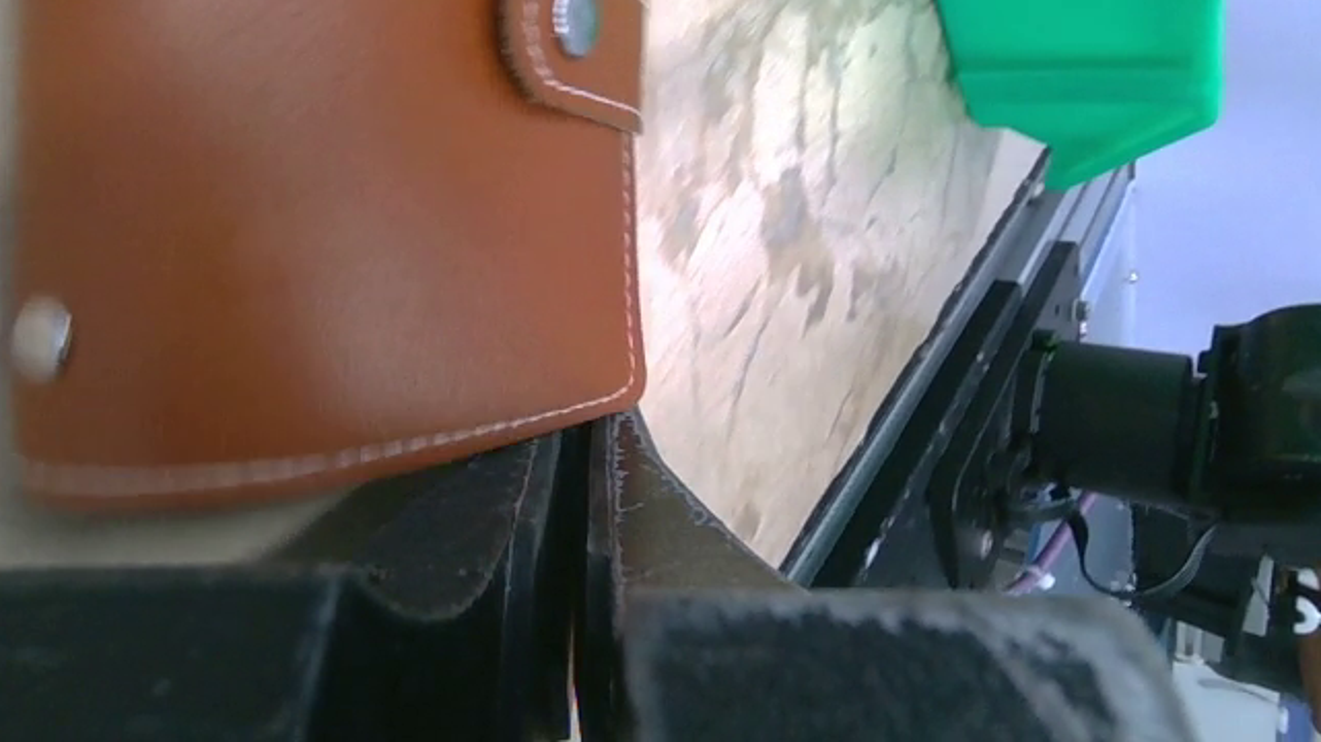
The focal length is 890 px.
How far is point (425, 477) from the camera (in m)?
0.10
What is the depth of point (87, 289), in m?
0.08
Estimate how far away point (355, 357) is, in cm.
9.3
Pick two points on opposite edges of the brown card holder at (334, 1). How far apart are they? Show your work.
Actual size ≈ 7.0 cm
Edges: (20, 126), (634, 134)
Size in pixels = √((634 - 20)² + (134 - 126)²) = 614 px
